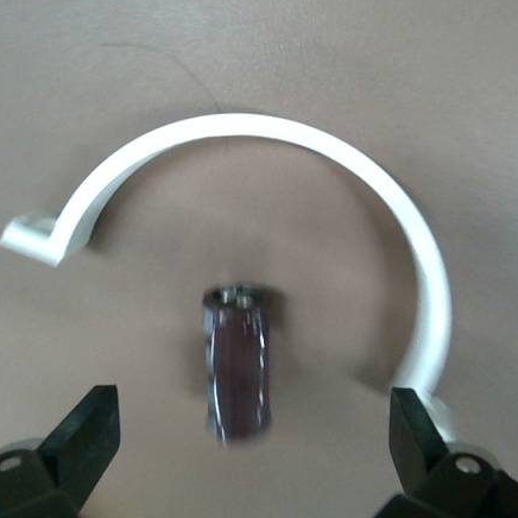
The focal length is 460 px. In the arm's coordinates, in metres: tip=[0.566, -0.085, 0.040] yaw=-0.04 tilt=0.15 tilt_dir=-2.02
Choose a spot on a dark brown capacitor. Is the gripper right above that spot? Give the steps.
Dark brown capacitor: at (235, 324)
Going straight down, the gripper lands at: (261, 375)
Gap right in the picture ≈ -0.010 m
Gap up in the picture ≈ 0.023 m
Picture right, in the arm's axes = (cos(yaw), sin(yaw)) = (cos(-0.04), sin(-0.04)) = (0.999, -0.040)
Picture up, in the arm's axes = (-sin(yaw), cos(yaw)) = (0.040, 0.999)
Move = gap right × picture right + gap up × picture up = -0.010 × (0.999, -0.040) + 0.023 × (0.040, 0.999) = (-0.009, 0.023) m
Goal = tip + move = (0.566, -0.085) + (-0.009, 0.023) = (0.557, -0.062) m
Length of the move = √((-0.009)² + 0.023²) = 0.025 m
Lined up (within 0.02 m)? 0.025 ≥ 0.02, so no
